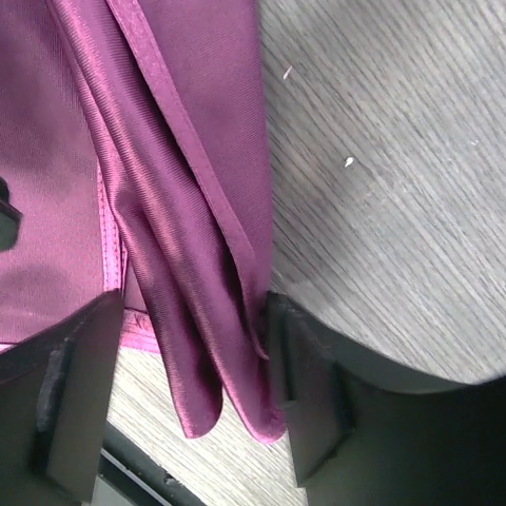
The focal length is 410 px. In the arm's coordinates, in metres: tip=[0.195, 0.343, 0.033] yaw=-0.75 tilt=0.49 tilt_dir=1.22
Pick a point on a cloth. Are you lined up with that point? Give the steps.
Cloth: pixel (114, 111)
Going straight down, the gripper lands at: (194, 302)
Gap right in the picture ≈ -0.018 m
Gap up in the picture ≈ 0.066 m
Picture right, in the arm's axes = (cos(yaw), sin(yaw)) = (cos(-0.75), sin(-0.75)) = (0.732, -0.682)
Picture up, in the arm's axes = (-sin(yaw), cos(yaw)) = (0.682, 0.732)
Move = gap right × picture right + gap up × picture up = -0.018 × (0.732, -0.682) + 0.066 × (0.682, 0.732) = (0.032, 0.061) m
Target = tip + move = (0.195, 0.343) + (0.032, 0.061) = (0.227, 0.404) m
Distance to move = √(0.032² + 0.061²) = 0.069 m
Lined up (within 0.02 m)? 0.069 ≥ 0.02, so no
